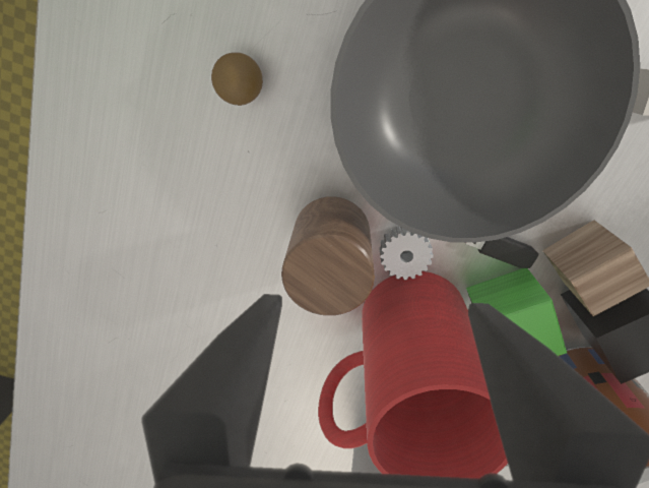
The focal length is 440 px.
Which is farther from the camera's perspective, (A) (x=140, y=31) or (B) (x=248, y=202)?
(B) (x=248, y=202)

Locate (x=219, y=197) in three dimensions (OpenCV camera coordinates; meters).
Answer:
(-0.072, -0.032, 0.301)

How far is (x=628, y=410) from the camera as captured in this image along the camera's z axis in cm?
27.6

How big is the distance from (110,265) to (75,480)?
0.821 feet

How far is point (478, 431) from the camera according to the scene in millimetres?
263

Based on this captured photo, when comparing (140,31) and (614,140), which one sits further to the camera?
(140,31)

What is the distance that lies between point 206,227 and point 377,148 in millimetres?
134

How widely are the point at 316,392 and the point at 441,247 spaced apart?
16.5 centimetres

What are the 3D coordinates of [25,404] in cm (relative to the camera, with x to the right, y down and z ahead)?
(-26.1, 14.0, 39.4)

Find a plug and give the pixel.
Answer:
(508, 251)

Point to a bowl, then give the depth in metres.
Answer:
(483,92), 0.258 metres

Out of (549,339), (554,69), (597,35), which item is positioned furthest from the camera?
(549,339)

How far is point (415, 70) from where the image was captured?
0.835 feet

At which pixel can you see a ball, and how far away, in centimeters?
[237,78], 23.9 centimeters

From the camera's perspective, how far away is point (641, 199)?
0.934ft

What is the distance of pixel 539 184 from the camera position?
0.831 ft

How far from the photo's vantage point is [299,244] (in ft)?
0.79

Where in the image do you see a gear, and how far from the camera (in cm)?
(408,259), 30.2 cm

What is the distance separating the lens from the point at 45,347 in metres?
0.36

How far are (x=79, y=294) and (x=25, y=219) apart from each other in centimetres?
6.6

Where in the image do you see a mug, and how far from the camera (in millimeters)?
(407,363), 234 millimeters

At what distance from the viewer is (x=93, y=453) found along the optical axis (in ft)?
1.37

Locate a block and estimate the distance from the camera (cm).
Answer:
[522,305], 27.8 cm
